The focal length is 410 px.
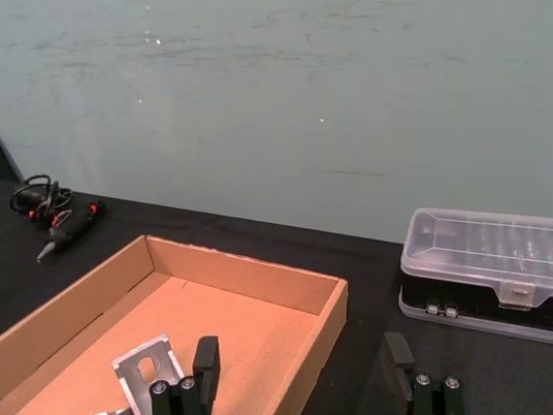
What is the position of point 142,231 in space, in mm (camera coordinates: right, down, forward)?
(-158, 29, 476)

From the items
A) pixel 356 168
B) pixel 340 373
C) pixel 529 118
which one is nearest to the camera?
pixel 340 373

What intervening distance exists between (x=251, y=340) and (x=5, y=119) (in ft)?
3.735

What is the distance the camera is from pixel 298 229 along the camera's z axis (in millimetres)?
446

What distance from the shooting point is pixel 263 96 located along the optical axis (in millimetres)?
707

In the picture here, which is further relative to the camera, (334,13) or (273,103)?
(273,103)

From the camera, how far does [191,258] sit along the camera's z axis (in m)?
0.364

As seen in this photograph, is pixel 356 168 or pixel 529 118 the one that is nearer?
pixel 529 118

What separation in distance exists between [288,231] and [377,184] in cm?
29.5

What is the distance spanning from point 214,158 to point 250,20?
10.95 inches

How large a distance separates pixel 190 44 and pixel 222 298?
541 millimetres

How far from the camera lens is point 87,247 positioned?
45.4cm

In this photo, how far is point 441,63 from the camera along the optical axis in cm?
56.0

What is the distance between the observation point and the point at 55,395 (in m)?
0.275

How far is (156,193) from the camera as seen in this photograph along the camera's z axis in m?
0.957

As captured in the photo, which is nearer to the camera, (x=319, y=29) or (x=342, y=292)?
(x=342, y=292)

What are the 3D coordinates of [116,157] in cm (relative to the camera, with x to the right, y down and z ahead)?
(-38.4, -12.0, 96.3)

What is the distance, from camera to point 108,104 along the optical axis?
89.3 cm

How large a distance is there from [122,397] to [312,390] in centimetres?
12.7

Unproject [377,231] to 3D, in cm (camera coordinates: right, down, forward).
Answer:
(18.0, 4.3, 73.0)

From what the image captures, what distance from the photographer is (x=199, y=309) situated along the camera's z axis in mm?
344

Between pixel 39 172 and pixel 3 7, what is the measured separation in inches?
17.19

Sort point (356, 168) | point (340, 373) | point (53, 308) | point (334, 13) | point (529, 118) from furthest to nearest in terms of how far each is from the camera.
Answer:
point (356, 168) → point (334, 13) → point (529, 118) → point (53, 308) → point (340, 373)
